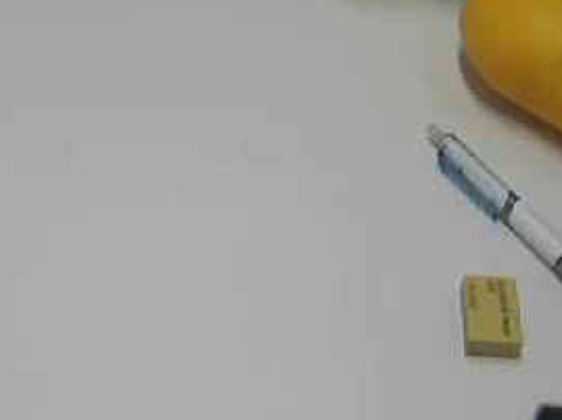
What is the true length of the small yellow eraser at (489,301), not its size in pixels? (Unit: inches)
1.3 inches
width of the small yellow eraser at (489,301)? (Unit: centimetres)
2.2 centimetres
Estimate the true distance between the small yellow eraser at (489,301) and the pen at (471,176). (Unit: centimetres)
7.3 centimetres
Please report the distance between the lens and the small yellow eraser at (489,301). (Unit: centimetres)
41.6 centimetres
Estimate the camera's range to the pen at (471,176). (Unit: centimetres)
46.7 centimetres
